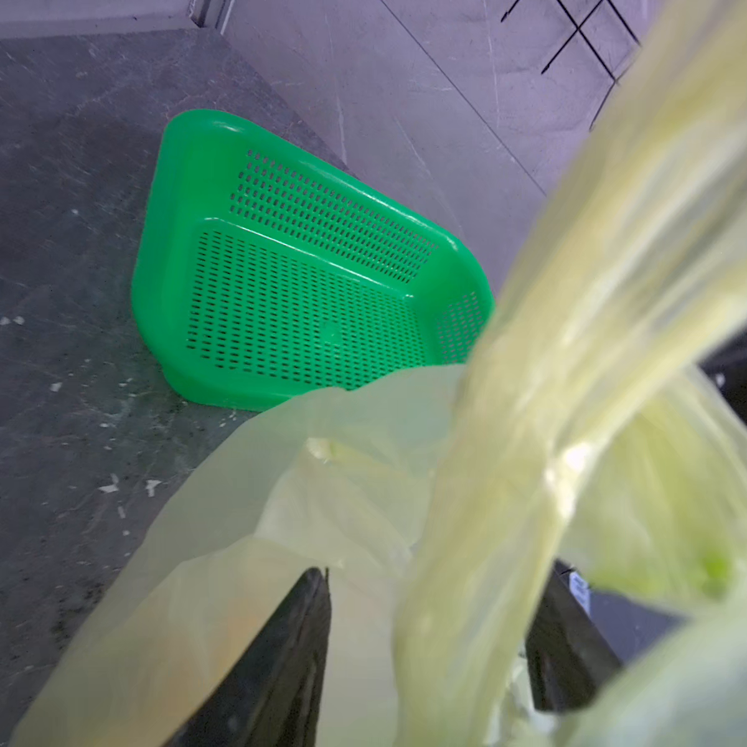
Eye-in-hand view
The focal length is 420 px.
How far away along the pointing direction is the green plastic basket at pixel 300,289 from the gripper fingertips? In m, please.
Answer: 0.381 m forward.
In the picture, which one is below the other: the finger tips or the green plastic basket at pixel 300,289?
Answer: The finger tips appear below the green plastic basket at pixel 300,289 in the picture.
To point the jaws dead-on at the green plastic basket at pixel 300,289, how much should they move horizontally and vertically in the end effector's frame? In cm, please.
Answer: It's 13.7 cm left and 5.6 cm down in the gripper's frame.
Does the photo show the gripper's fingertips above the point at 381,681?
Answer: Yes.
